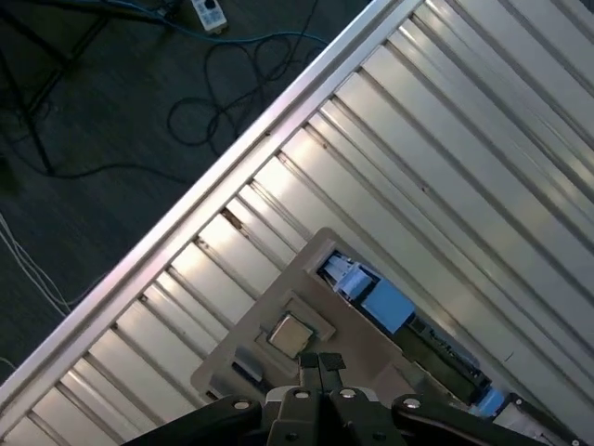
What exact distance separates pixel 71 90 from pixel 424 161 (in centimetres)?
123.1

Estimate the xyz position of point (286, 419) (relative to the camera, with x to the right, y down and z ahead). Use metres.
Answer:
(-0.003, 0.053, 0.102)

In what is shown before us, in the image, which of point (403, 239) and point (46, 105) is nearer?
point (403, 239)

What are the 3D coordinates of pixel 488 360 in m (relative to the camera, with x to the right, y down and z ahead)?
(0.202, 0.137, 0.381)

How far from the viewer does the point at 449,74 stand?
1.242 feet

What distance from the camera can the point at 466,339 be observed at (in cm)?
38.0

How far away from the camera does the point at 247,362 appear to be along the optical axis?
1.136 feet

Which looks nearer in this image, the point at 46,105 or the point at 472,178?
the point at 472,178

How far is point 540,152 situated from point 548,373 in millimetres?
231

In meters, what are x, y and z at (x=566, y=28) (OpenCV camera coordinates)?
(0.284, -0.210, 0.382)

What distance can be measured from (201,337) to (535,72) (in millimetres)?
441

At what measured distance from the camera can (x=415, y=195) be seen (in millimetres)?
377

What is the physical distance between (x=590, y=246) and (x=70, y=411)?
562 mm

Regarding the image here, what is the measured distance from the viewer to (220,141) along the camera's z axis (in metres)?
1.200

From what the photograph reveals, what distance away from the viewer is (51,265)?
118.0 centimetres

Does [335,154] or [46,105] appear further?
[46,105]

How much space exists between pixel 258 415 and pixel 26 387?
374mm

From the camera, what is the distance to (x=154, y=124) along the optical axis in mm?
1191

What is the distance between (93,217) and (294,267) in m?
1.051

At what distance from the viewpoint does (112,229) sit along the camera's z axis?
1.185 metres

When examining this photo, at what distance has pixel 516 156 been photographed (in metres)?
0.380
